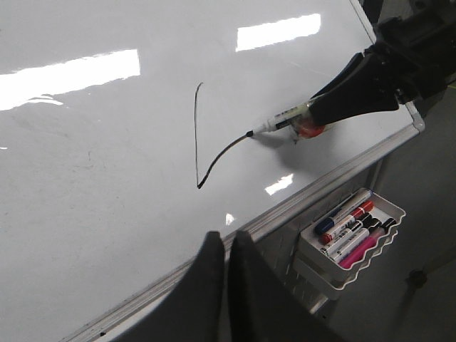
Input: How far must the jaws travel forward to reach the level of the lines at (x=196, y=136)? Round it.
Output: 0.21 metres.
Input: Which way is the lines at (x=196, y=136) from the gripper, left or right?
Output: Left.
